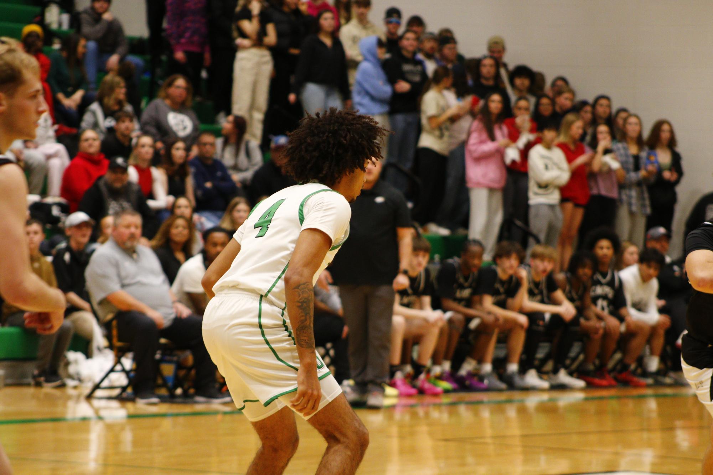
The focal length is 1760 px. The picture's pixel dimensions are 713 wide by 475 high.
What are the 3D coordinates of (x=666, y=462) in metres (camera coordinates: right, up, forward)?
(1.73, -1.25, 9.82)

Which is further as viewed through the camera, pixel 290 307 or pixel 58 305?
pixel 290 307

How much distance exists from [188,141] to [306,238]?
14048 mm

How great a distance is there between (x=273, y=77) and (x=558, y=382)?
6042 millimetres

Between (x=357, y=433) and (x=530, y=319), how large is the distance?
41.8 ft

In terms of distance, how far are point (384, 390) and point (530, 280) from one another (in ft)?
16.0

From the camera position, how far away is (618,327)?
18.9m

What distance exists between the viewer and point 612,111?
25.7 meters

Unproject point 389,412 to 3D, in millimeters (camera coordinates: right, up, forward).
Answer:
(259, -1352, 13626)

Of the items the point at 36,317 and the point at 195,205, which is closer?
the point at 36,317

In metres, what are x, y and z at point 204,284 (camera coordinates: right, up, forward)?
(-0.54, -0.17, 6.21)

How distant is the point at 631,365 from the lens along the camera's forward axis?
64.7 ft

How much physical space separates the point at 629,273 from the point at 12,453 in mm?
11382

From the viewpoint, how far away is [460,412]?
1376 centimetres

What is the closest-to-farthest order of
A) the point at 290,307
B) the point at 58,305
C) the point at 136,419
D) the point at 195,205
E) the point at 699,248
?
the point at 58,305
the point at 290,307
the point at 699,248
the point at 136,419
the point at 195,205

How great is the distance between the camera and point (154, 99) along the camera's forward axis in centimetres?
2147

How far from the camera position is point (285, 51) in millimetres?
21947

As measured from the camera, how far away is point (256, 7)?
20872 millimetres

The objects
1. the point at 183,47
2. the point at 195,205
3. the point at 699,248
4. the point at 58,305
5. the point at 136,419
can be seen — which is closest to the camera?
the point at 58,305

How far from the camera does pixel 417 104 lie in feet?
69.8

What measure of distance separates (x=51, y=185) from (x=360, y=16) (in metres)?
6.07

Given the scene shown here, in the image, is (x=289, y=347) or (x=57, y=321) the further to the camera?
(x=289, y=347)

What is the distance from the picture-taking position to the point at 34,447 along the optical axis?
32.2ft
